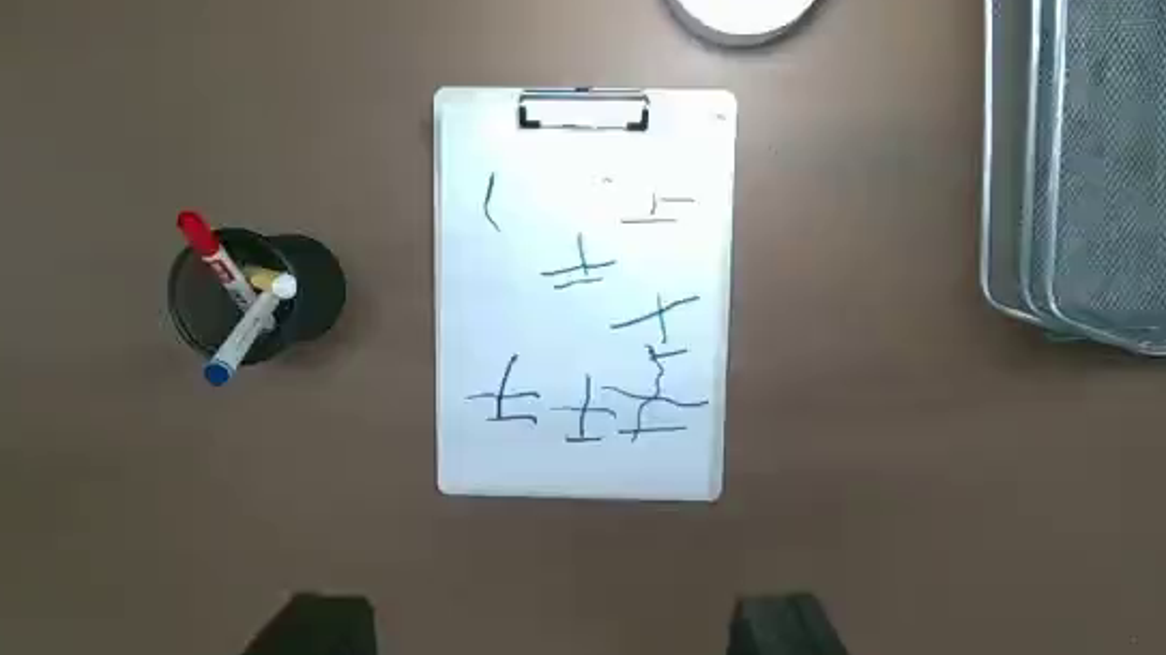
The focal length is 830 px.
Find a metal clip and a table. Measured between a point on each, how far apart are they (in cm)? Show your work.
Metal clip: pixel (583, 112), depth ≈ 60.4 cm
Table: pixel (540, 570), depth ≈ 65.8 cm
Difference in the image plane ≈ 34.9 cm
Depth difference = 65.8 − 60.4 = 5.4 cm
Total distance = √(difference in the image plane² + depth difference²) = √(34.9² + 5.4²) = 35.3 cm
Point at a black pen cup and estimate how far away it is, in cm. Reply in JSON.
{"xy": [310, 288], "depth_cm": 56.9}
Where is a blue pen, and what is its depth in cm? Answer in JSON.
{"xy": [245, 331], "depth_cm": 52.2}
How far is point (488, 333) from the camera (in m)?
0.63
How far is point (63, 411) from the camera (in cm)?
65.3
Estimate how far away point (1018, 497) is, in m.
0.64
